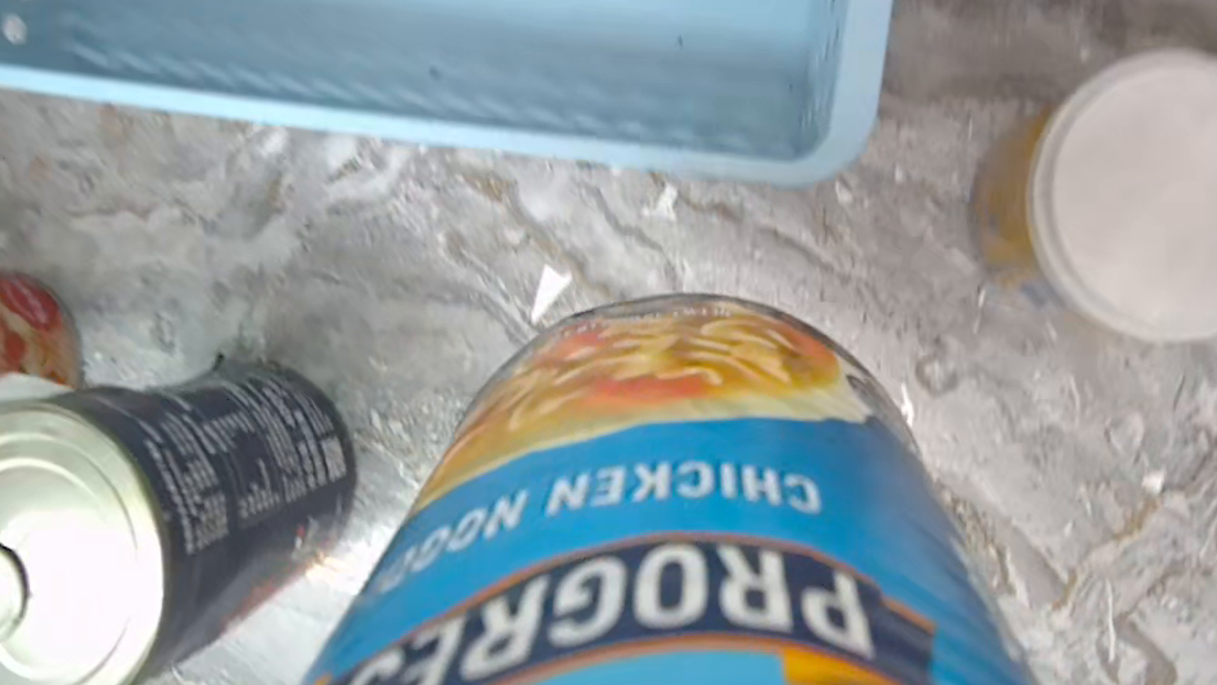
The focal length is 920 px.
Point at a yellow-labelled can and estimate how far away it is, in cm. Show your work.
Position in the image: (1165, 191)
Edge pixels: (1090, 321), (1215, 55)
Size in the image = sqrt((1215 - 1090)**2 + (321 - 55)**2) = 294 px
Real size ~ 6.9 cm
Distance from the camera = focal length * real size / size in the image = 920 * 6.9 / 294 = 21.6 cm
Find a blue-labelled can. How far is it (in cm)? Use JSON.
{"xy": [636, 642], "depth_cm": 6.5}
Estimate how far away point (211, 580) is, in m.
0.231
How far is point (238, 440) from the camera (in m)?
0.258
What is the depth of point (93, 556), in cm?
21.6
